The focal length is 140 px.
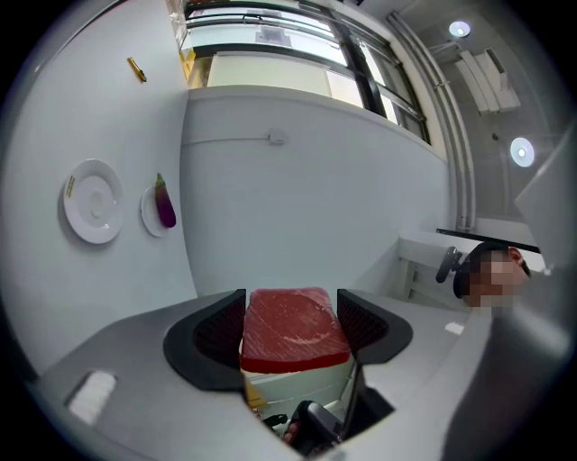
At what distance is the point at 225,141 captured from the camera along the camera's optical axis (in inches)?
23.67

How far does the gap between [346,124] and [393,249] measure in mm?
1162

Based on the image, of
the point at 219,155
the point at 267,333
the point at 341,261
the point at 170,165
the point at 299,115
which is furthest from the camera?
the point at 341,261

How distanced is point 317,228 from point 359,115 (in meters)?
0.961

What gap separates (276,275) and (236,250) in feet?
0.893

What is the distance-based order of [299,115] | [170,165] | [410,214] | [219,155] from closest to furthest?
[170,165]
[219,155]
[299,115]
[410,214]

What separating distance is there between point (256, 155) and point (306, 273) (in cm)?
75.8

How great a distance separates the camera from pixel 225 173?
0.627 m

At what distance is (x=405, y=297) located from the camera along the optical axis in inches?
45.38

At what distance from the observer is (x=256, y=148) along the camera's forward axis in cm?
65.6

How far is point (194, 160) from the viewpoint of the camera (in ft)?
1.852

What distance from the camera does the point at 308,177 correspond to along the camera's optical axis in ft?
2.513

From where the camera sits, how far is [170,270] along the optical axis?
355 millimetres

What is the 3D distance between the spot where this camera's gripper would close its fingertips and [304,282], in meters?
0.797

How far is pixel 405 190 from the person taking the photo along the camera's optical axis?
108.0cm

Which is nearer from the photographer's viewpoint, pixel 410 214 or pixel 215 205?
pixel 215 205

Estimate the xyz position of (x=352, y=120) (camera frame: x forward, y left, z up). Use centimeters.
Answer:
(81.3, -47.2, 81.1)

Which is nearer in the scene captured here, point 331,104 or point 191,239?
point 191,239

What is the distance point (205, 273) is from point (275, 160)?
726mm

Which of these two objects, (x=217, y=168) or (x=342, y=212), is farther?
(x=342, y=212)

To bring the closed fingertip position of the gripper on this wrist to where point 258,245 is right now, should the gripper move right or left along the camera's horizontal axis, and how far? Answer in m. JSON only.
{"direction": "left", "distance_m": 0.181}

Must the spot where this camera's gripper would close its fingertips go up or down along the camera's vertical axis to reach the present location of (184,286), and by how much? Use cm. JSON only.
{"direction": "down", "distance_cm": 17.4}

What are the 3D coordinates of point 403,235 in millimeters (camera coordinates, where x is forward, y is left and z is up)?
(1141, -1144, -81)

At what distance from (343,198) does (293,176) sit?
36.4 centimetres

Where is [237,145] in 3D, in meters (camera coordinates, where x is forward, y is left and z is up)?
(0.624, 0.276, 0.432)

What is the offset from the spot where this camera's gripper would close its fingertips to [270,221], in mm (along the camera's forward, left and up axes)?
(621, 112, 84)

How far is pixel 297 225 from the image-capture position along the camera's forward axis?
2.561 ft
